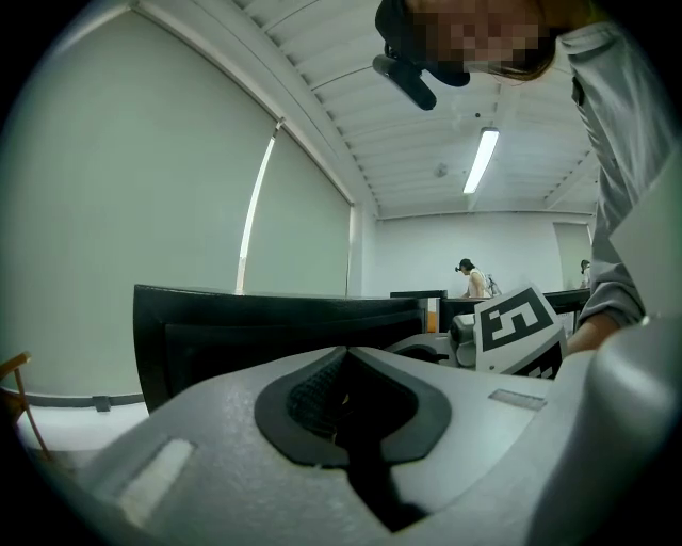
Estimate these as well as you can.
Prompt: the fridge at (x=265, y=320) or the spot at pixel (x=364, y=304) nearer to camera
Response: The fridge at (x=265, y=320)

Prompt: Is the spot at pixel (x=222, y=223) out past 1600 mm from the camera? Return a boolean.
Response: False

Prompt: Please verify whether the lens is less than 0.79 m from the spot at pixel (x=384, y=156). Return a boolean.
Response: False

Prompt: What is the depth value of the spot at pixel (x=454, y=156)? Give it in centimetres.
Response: 164.9 cm

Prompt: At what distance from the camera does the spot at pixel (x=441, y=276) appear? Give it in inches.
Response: 111.1 in

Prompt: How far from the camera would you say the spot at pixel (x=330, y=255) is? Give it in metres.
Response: 2.019 m

